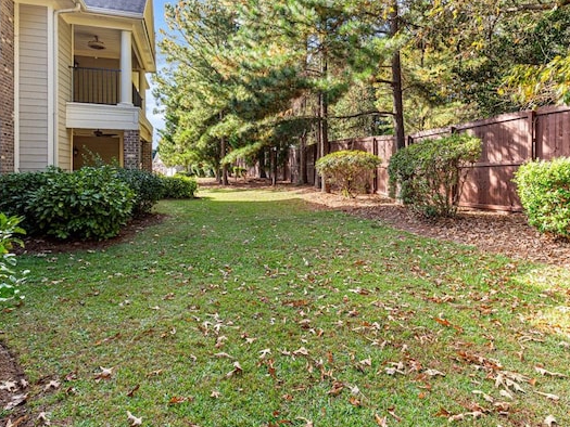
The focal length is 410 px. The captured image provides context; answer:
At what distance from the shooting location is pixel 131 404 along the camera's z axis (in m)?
2.56

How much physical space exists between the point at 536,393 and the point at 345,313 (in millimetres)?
1708

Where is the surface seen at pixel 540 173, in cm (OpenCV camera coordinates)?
(365, -57, 574)

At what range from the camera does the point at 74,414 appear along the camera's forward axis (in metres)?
2.47

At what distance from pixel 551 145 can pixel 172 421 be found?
830 cm

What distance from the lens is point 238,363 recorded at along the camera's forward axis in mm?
3044

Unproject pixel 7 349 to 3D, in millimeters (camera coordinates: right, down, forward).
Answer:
(-2160, 1060, 3259)

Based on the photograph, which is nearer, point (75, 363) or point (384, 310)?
point (75, 363)

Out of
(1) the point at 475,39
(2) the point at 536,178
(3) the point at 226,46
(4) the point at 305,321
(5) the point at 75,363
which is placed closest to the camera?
(5) the point at 75,363

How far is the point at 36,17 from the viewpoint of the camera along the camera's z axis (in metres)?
9.71

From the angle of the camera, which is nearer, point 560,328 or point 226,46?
point 560,328

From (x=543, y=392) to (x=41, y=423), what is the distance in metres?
3.10

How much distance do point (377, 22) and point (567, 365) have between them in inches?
373

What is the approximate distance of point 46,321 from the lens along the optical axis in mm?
3782

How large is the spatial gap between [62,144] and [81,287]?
738cm

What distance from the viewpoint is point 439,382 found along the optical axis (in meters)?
2.80

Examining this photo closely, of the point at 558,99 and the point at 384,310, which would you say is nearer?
the point at 384,310

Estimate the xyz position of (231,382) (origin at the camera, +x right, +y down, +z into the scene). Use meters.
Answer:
(-0.36, 1.16, 2.82)

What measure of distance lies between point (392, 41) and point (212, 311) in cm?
739

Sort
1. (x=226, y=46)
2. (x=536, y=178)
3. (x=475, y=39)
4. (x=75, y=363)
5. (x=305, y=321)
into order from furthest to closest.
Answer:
(x=226, y=46) → (x=475, y=39) → (x=536, y=178) → (x=305, y=321) → (x=75, y=363)

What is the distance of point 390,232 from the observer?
291 inches

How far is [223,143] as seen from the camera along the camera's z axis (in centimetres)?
2232

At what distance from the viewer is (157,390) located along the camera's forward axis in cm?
270
